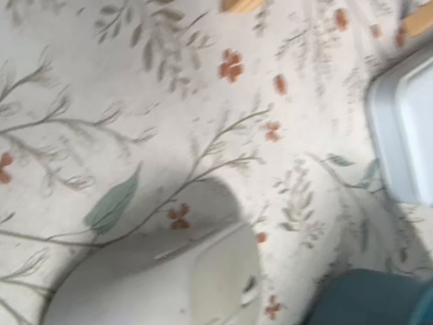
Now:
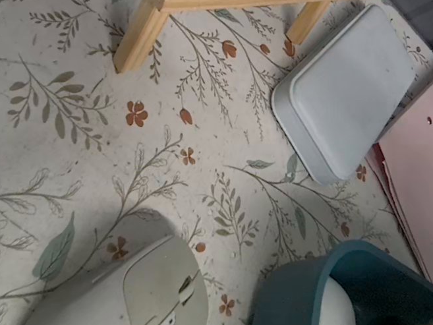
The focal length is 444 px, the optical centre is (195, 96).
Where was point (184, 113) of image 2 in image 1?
[279, 80]
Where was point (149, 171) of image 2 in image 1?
[229, 136]
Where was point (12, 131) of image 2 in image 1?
[95, 46]
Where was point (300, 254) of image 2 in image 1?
[354, 269]
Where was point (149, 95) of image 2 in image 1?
[249, 48]
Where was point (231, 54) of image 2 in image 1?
[341, 26]
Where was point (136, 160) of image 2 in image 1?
[219, 120]
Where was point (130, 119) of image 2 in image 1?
[223, 70]
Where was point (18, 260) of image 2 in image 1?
[71, 201]
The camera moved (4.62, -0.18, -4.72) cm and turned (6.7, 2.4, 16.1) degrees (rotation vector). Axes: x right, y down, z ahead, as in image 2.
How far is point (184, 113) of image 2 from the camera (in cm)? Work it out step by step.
Match in image 1: (279, 80)
Lens distortion: small
Without the rotation = (279, 80) rotated by (-6.7, -2.4, -16.1) degrees = (260, 111)
Disparity in x = 260 - 184 = 76 px
Pixels from centre = 260 - 195 = 65 px
Depth = (focal length * move right - pixels from centre * move ahead) / disparity = (444 * 4.62 - 65 * (-4.72)) / 76 = (2051.28 - (-306.8)) / 76 = 2358.08 / 76 = 31.0 cm
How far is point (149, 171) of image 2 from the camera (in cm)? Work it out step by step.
Match in image 1: (229, 136)
Lens distortion: small, but non-square pixels can throw off triangulation
Depth: about 28.0 cm
